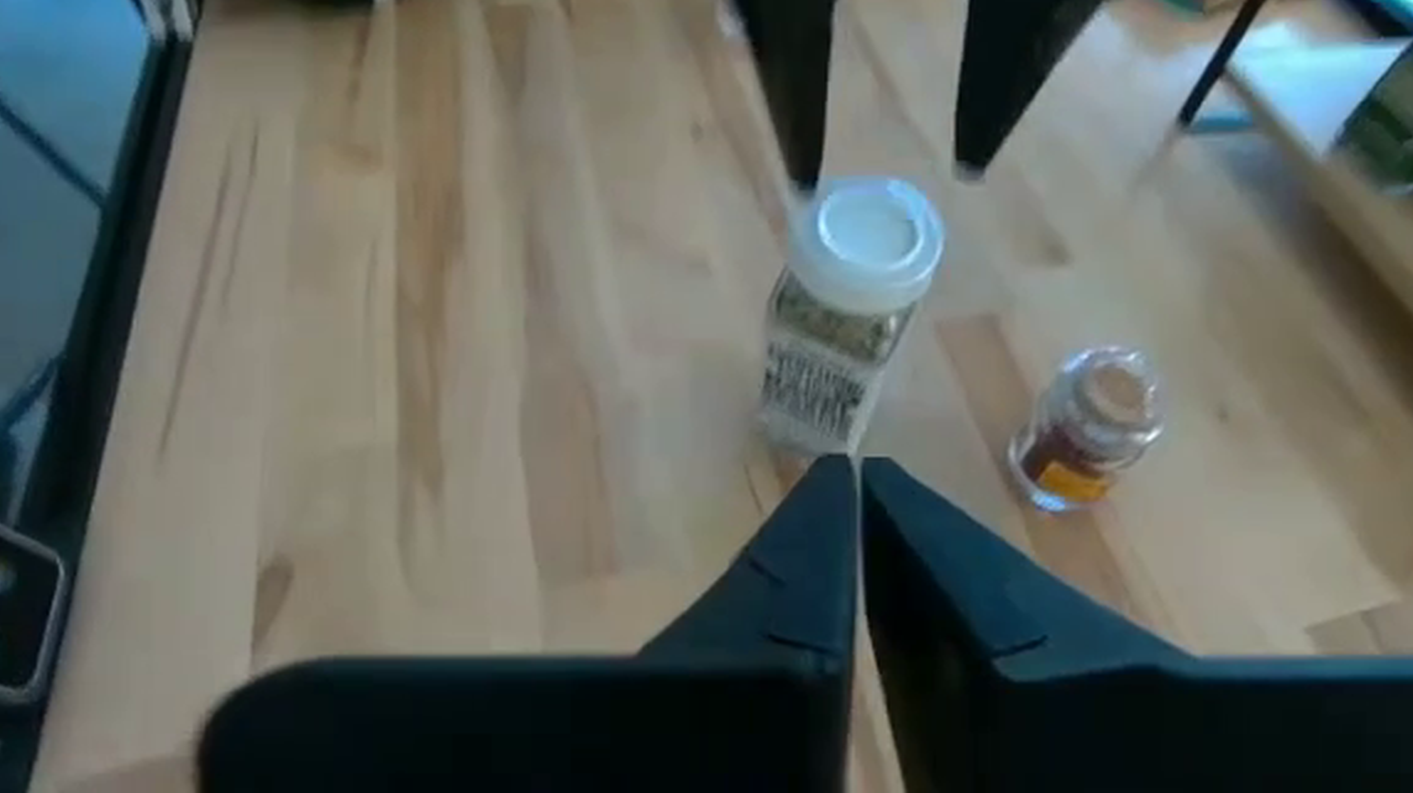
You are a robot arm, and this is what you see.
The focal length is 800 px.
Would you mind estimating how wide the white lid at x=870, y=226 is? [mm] about 45 millimetres
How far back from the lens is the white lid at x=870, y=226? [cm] about 23.5 centimetres
